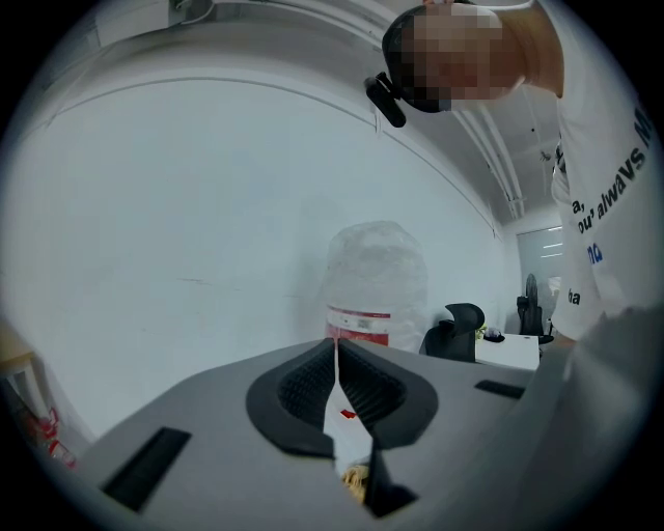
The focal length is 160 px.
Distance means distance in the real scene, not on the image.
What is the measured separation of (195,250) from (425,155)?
4.859 feet

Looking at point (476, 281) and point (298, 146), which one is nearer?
point (298, 146)

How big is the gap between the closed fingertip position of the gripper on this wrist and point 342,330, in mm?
224

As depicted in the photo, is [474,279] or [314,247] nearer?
[314,247]

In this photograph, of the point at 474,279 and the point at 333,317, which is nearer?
the point at 333,317

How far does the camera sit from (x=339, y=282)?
32.3cm

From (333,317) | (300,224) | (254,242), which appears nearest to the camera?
(333,317)

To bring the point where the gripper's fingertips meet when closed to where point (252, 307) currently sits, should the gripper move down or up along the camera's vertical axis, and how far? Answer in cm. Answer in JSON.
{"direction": "down", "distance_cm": 7.3}

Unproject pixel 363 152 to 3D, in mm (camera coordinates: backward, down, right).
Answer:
(-661, -532, 146)

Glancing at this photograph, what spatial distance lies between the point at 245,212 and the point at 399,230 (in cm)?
42.3

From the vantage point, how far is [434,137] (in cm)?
113.9

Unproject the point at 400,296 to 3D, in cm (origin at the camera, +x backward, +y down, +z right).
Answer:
(-29.4, 6.7, 13.5)

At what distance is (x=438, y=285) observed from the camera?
2.733ft

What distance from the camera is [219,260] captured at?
37.4 cm

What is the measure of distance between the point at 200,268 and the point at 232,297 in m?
0.12

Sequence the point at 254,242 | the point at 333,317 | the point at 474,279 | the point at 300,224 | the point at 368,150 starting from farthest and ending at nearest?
the point at 474,279
the point at 368,150
the point at 300,224
the point at 254,242
the point at 333,317

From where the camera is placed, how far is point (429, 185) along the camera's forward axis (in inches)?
35.97

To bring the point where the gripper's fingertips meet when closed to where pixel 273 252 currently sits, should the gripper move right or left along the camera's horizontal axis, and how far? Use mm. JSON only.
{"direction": "left", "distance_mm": 186}

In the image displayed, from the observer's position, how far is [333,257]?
1.122 ft

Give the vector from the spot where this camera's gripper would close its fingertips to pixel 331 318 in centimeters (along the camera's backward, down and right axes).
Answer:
(-23.5, 7.6, -1.3)

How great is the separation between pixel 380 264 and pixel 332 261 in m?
0.10

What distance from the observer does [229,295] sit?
0.38 m

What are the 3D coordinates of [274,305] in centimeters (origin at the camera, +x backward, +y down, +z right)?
(-42.8, 12.5, -17.1)

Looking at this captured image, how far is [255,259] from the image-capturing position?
1.376ft

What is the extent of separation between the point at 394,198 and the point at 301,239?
526 millimetres

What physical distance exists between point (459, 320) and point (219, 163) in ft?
3.96

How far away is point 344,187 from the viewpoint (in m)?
0.59
